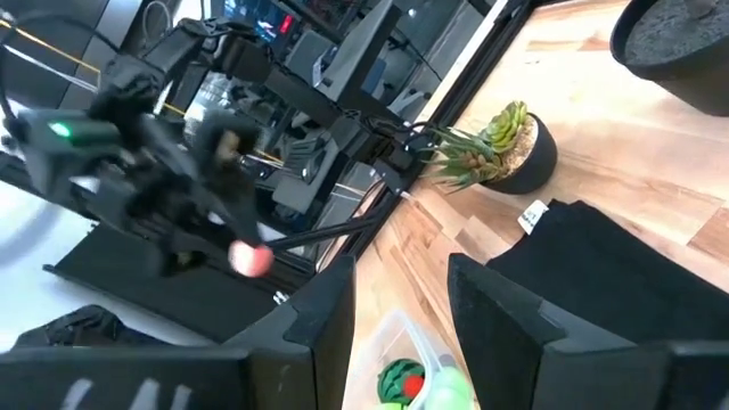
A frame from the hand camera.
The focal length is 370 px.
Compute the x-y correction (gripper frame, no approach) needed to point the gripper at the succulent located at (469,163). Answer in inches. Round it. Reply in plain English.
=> The in-plane displacement from the gripper axis to the succulent located at (469,163) amounts to 4 inches right and 2 inches down.
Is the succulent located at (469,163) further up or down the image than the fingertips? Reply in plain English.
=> In the image, the succulent located at (469,163) appears further up.
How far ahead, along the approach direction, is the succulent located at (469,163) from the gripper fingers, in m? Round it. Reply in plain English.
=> The forward offset of the succulent located at (469,163) from the gripper's fingertips along the gripper's axis is 0.32 metres.
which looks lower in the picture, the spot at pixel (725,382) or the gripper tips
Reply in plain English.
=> In the picture, the spot at pixel (725,382) appears lower than the gripper tips.
